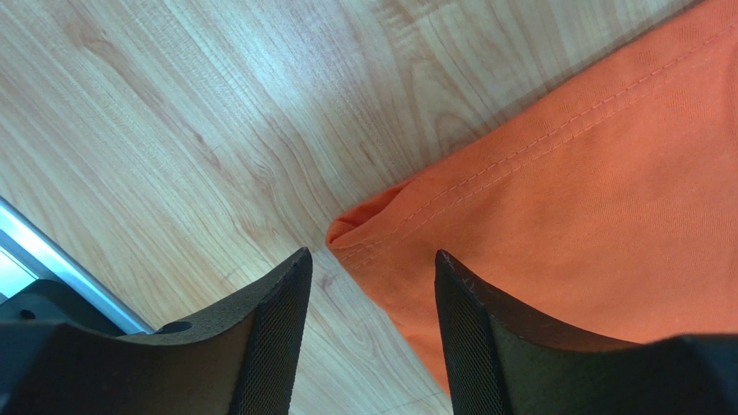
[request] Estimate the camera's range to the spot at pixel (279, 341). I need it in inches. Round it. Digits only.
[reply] 4
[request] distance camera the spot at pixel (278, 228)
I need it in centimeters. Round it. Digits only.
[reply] 15
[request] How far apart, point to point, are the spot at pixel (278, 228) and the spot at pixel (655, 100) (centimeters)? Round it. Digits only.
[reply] 15
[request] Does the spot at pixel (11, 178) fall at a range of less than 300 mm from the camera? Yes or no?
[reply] yes
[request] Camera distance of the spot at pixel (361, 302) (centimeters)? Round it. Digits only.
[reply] 17
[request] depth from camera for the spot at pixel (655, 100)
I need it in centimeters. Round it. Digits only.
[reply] 13
